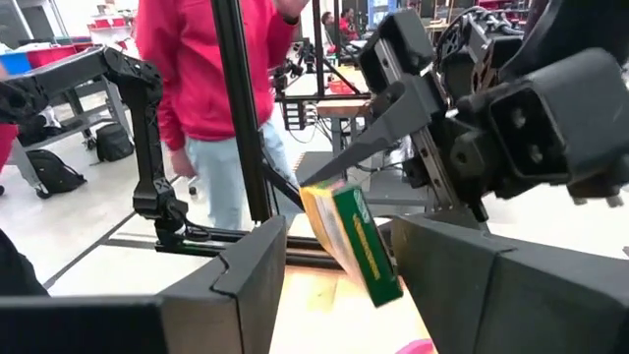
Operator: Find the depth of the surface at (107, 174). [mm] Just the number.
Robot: 3200
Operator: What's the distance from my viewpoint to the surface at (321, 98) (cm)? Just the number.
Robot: 187.5
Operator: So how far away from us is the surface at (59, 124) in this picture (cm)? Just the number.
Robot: 324.3
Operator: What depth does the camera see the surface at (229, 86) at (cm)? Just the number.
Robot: 49.4
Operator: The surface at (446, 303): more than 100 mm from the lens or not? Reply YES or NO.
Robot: NO.
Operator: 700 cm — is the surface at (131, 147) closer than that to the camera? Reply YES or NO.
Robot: YES.
